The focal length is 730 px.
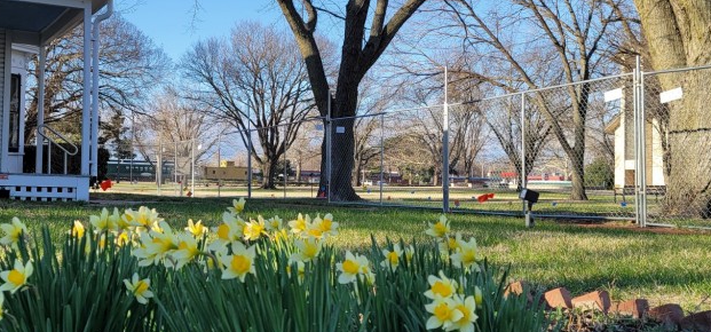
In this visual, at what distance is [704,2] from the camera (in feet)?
31.9

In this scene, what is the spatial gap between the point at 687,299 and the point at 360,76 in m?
12.4

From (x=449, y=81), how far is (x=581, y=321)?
2313 centimetres

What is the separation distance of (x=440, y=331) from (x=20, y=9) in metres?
12.2

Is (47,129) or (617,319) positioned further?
(47,129)

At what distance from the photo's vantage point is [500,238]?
6685 mm

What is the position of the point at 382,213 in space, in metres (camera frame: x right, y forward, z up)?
(0.38, 10.38, -0.67)

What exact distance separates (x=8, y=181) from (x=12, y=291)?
33.3 ft

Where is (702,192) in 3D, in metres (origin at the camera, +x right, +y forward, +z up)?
(4.48, 9.68, -0.35)

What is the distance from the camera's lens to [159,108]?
51.9 m

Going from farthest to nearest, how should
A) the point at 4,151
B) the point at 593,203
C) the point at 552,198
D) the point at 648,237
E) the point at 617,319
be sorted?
the point at 552,198
the point at 593,203
the point at 4,151
the point at 648,237
the point at 617,319

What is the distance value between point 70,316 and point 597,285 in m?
3.32

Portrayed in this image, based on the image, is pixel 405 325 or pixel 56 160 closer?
pixel 405 325

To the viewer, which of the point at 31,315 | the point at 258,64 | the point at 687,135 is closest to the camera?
the point at 31,315

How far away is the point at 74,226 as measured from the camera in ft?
6.71

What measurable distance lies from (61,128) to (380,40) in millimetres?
20450

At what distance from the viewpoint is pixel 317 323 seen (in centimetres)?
148

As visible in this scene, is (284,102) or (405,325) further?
(284,102)

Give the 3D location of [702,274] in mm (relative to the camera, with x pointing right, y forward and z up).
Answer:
(2175, 4708, -680)

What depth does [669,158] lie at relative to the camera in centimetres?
1101

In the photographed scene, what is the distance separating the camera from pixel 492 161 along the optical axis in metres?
47.1

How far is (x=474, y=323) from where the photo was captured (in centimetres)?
157

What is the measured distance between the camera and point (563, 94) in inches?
1044
